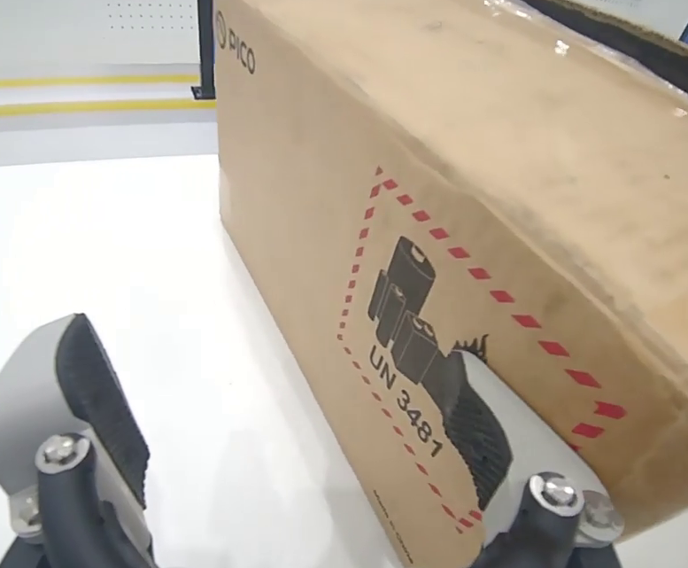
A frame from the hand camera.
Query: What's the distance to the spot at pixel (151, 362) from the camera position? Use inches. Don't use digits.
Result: Nine inches.
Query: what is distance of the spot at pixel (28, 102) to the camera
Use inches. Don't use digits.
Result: Sixty-three inches.
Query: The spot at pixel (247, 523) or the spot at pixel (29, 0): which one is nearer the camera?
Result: The spot at pixel (247, 523).
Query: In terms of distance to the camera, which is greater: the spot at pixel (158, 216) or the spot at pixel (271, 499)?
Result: The spot at pixel (158, 216).
